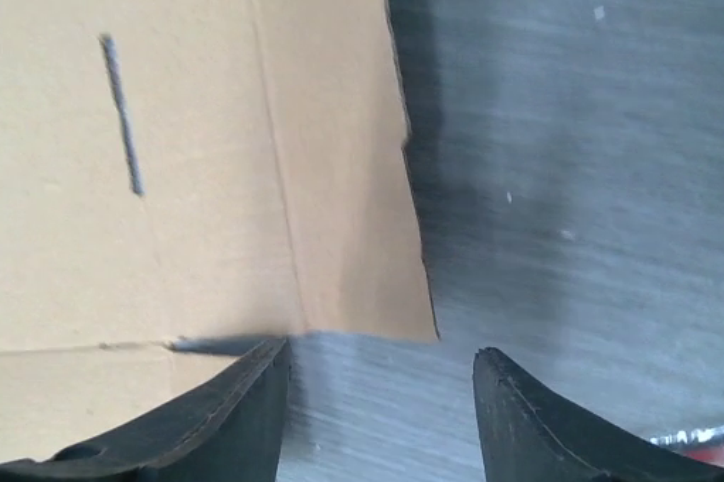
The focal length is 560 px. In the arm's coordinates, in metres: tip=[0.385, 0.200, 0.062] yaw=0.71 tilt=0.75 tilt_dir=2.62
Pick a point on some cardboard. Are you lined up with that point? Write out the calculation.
Cardboard: at (269, 224)
Going straight down, the gripper lands at: (422, 317)
Gap right in the picture ≈ -0.058 m
Gap up in the picture ≈ 0.031 m
Picture right, in the arm's axes = (cos(yaw), sin(yaw)) = (cos(0.71), sin(0.71)) = (0.758, 0.652)
Picture up, in the arm's axes = (-sin(yaw), cos(yaw)) = (-0.652, 0.758)
Move = gap right × picture right + gap up × picture up = -0.058 × (0.758, 0.652) + 0.031 × (-0.652, 0.758) = (-0.064, -0.014) m
New position = tip + move = (0.385, 0.200) + (-0.064, -0.014) = (0.321, 0.186) m
Distance to move = √((-0.064)² + (-0.014)²) = 0.066 m
Lined up (within 0.02 m)? 0.066 ≥ 0.02, so no
